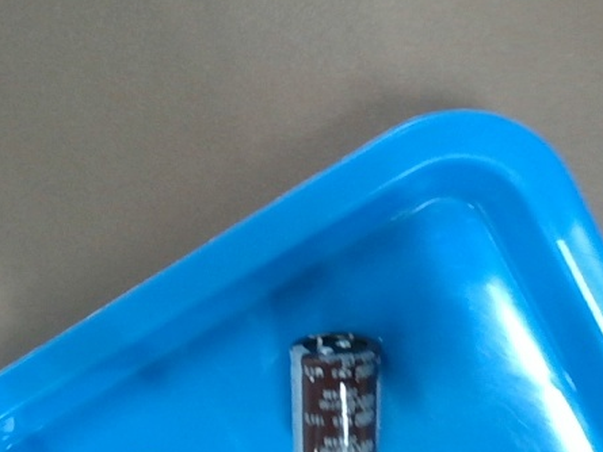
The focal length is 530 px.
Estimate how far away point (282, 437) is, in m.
0.20
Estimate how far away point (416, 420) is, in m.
0.19
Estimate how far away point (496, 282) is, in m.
0.18
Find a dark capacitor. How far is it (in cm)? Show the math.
Pixel: (339, 409)
Edges: (294, 412), (378, 412)
Span in pixels = 378 − 294 = 84 px
True span ≈ 2.7 cm
Depth = focal length × true span / span in pixels = 530 × 2.7 / 84 = 17.0 cm
